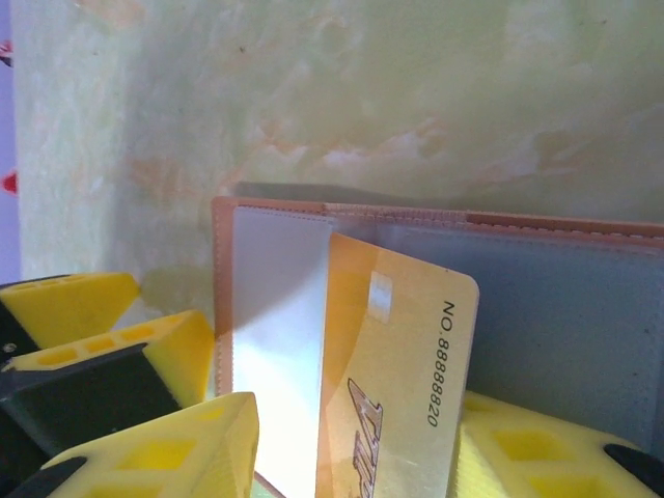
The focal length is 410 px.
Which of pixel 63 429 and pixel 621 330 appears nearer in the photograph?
pixel 621 330

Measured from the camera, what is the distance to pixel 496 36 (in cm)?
9.0

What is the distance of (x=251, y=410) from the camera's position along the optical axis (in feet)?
0.289

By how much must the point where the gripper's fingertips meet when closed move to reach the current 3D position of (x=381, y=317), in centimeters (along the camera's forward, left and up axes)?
(-0.4, -0.8, 2.1)

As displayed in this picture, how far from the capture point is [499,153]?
0.091 metres

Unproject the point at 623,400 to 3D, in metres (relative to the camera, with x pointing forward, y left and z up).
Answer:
(0.076, -0.055, -0.029)

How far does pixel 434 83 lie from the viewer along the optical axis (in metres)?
0.101

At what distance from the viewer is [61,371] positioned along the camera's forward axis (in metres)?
0.113

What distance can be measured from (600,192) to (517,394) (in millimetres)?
46

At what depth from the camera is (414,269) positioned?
80 mm

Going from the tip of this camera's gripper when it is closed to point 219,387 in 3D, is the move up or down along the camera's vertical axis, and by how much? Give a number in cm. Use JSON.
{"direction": "down", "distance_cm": 2.1}

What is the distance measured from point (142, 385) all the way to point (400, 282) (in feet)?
0.301

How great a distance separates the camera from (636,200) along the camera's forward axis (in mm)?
74

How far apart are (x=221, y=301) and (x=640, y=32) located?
14.8cm

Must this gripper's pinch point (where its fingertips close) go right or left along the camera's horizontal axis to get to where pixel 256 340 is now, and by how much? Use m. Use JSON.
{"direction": "left", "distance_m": 0.031}

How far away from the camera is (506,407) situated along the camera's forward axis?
0.255ft

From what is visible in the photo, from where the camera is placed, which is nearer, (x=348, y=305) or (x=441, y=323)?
(x=441, y=323)

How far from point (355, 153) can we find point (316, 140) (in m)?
0.017

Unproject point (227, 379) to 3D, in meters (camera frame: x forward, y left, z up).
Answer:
(0.165, 0.044, -0.053)

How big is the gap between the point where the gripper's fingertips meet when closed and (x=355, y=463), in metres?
0.015

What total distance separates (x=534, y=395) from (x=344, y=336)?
0.145 feet

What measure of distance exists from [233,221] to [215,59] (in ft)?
0.237

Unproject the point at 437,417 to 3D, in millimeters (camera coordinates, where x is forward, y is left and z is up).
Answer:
(76, -19, -32)

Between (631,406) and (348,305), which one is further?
(348,305)

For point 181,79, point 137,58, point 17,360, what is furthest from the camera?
point 137,58

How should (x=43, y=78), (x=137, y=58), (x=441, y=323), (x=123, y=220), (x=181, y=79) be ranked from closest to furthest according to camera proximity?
(x=441, y=323) < (x=181, y=79) < (x=137, y=58) < (x=123, y=220) < (x=43, y=78)

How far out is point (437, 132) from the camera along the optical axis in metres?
0.101
